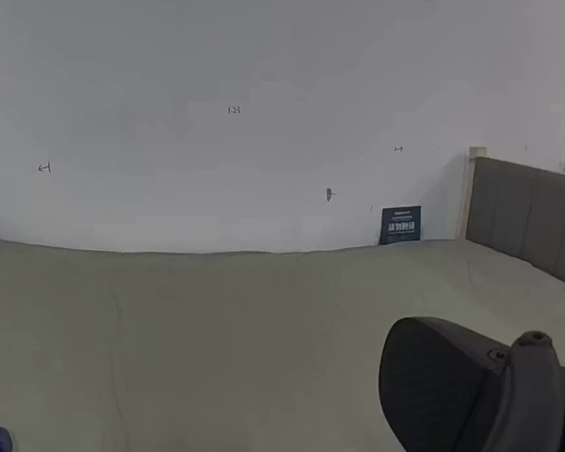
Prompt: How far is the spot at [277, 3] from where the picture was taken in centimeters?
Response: approximately 105.3 centimeters

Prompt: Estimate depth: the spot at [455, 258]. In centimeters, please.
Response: approximately 118.5 centimeters

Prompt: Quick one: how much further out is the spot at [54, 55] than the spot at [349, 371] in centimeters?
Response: approximately 24.5 centimeters

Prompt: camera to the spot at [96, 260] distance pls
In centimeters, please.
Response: approximately 100.5 centimeters

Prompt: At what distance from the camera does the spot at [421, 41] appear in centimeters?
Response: approximately 122.1 centimeters

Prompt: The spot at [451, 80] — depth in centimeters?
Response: approximately 129.5 centimeters

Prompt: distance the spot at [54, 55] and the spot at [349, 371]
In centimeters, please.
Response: approximately 119.2 centimeters

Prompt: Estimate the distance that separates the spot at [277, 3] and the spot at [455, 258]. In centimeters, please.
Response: approximately 102.0 centimeters

